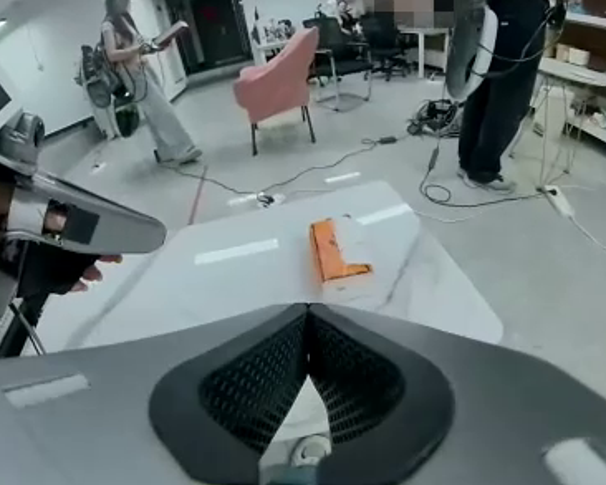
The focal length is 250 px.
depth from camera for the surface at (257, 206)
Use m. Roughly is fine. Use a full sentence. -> The distance between the lens and the surface at (257, 206) is 1.39 m.
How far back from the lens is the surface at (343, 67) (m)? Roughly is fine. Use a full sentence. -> The estimated depth of the surface at (343, 67) from the camera is 2.06 m.
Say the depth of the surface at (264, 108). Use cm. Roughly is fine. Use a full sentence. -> The estimated depth of the surface at (264, 108) from the camera is 164 cm.
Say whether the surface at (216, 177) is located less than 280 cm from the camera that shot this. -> yep
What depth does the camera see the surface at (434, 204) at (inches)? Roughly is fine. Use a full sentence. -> From the viewpoint of this photo, the surface at (434, 204) is 46 in away.
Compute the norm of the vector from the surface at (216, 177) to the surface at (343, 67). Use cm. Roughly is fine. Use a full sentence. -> The surface at (216, 177) and the surface at (343, 67) sit about 168 cm from each other.
